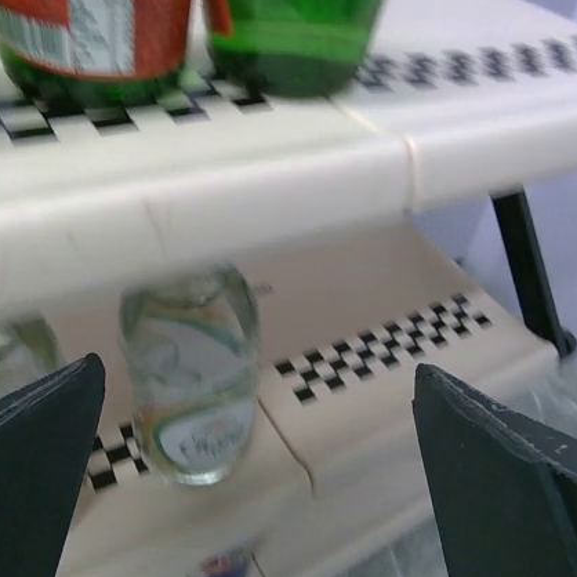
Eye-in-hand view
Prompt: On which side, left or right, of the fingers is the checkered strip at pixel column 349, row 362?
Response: Right.

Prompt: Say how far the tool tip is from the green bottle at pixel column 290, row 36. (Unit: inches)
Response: 4.5 inches.

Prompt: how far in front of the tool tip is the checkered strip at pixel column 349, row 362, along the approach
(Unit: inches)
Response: 5.2 inches.

